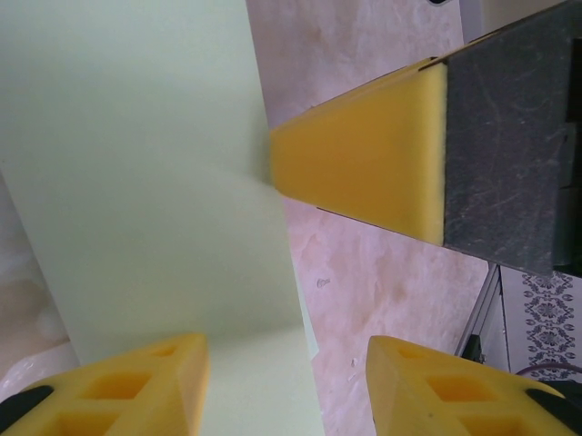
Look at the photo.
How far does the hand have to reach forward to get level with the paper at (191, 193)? 16 mm
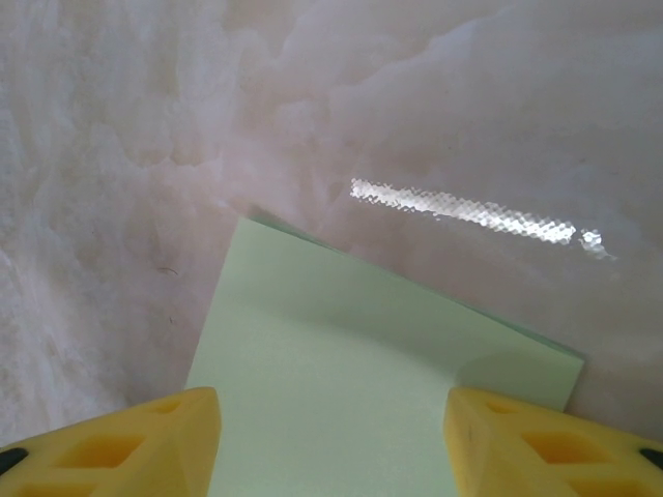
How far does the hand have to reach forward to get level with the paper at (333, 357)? 21 mm
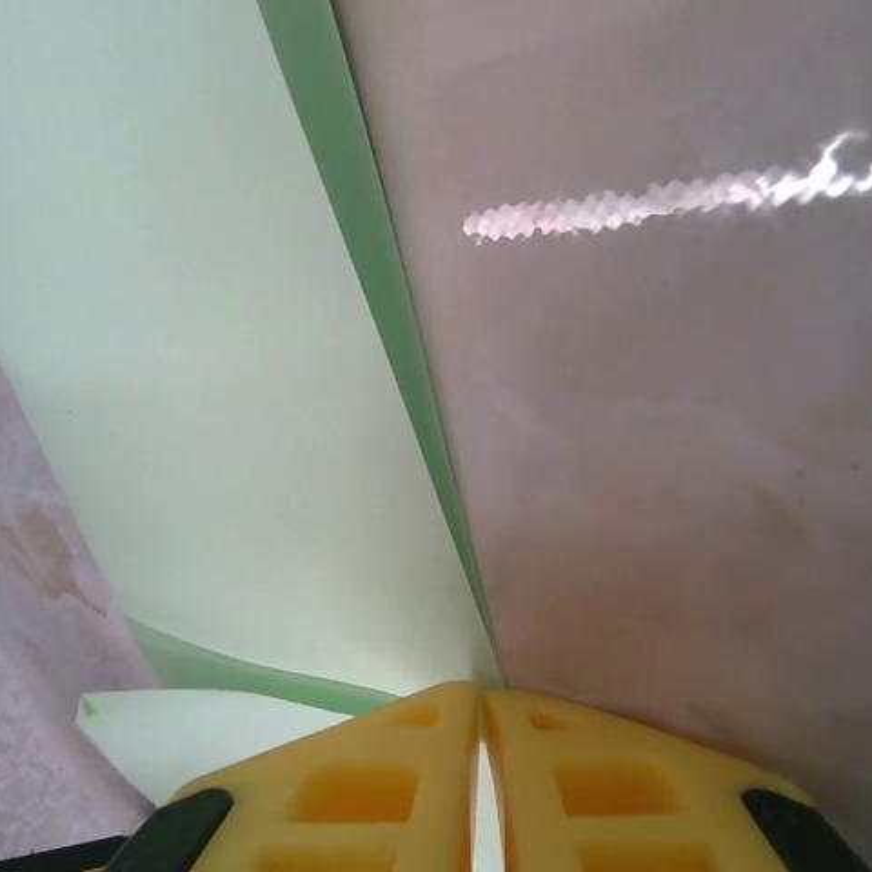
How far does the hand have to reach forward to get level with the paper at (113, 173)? 32 mm
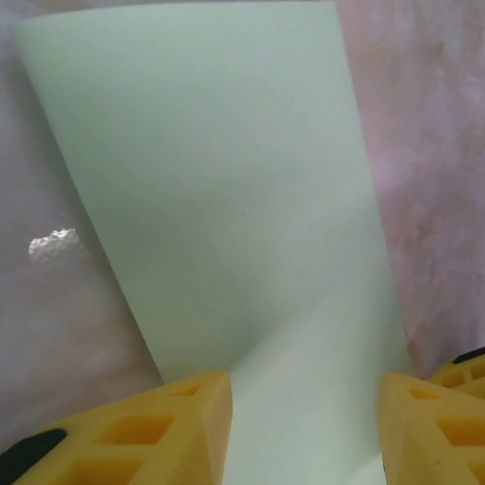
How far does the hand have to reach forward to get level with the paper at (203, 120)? 38 mm
